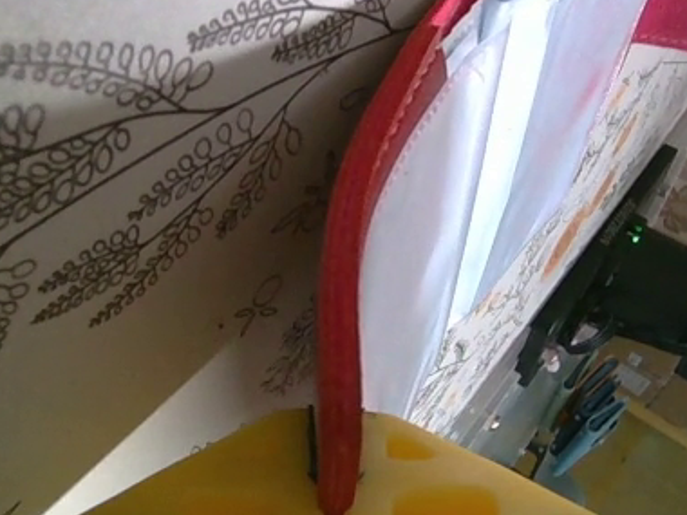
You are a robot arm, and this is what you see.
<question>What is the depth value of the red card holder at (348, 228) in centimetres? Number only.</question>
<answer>7.9</answer>
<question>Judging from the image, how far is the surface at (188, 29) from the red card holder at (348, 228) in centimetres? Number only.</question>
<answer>2.8</answer>
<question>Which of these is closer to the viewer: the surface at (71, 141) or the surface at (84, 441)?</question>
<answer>surface at (71, 141)</answer>
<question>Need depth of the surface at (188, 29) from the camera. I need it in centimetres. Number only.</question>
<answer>6.2</answer>
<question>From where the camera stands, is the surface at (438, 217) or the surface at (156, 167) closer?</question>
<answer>surface at (156, 167)</answer>
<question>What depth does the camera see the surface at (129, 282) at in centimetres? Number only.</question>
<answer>7.5</answer>
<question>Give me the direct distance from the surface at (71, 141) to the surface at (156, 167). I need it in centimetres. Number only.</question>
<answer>1.2</answer>
